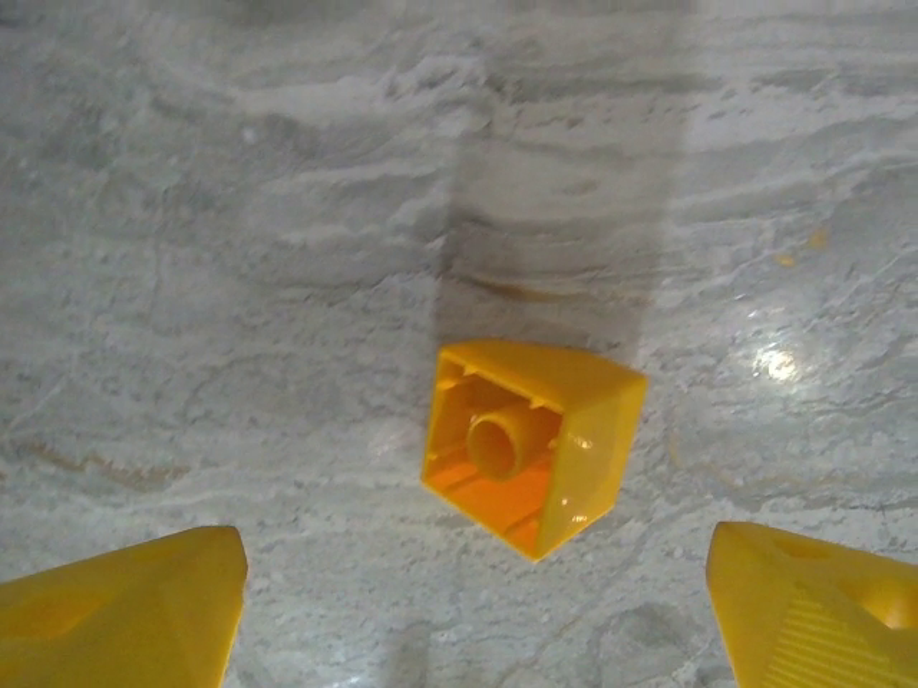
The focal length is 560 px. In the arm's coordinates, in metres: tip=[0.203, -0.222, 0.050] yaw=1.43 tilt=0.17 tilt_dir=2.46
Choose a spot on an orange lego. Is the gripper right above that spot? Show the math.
Orange lego: at (534, 423)
Going straight down, the gripper lands at: (464, 489)
Error right in the image ≈ 0.013 m
Error up in the image ≈ 0.017 m
Image right, in the arm's axes = (cos(yaw), sin(yaw)) = (cos(1.43), sin(1.43)) = (0.140, 0.990)
Image up, in the arm's axes = (-sin(yaw), cos(yaw)) = (-0.990, 0.140)
Move = error right × image right + error up × image up = 0.013 × (0.140, 0.990) + 0.017 × (-0.990, 0.140) = (-0.015, 0.015) m
Target = tip + move = (0.203, -0.222) + (-0.015, 0.015) = (0.188, -0.207) m
Length of the move = √((-0.015)² + 0.015²) = 0.021 m
Lined up (within 0.02 m)? 0.021 ≥ 0.02, so no
